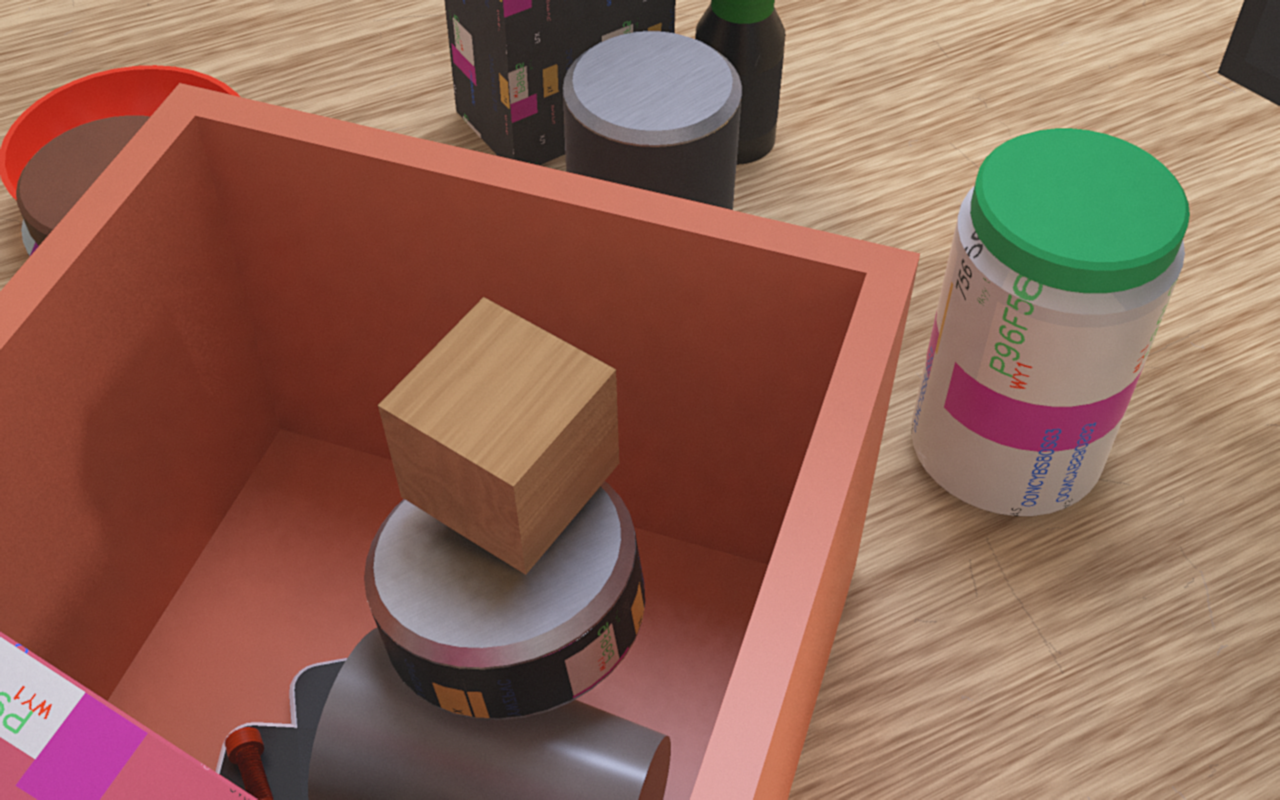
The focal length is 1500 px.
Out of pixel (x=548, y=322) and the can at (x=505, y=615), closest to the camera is the can at (x=505, y=615).
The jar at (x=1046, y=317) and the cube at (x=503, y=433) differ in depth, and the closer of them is the cube.
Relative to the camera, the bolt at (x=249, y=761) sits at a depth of 51.6 cm.
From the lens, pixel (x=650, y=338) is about 51.8 cm away.
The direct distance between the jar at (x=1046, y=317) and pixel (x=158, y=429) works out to 31.6 cm.
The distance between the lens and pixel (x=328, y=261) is 54.4 cm.
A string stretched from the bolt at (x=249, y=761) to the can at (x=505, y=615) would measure 13.3 cm.
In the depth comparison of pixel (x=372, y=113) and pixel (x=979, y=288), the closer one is pixel (x=979, y=288).
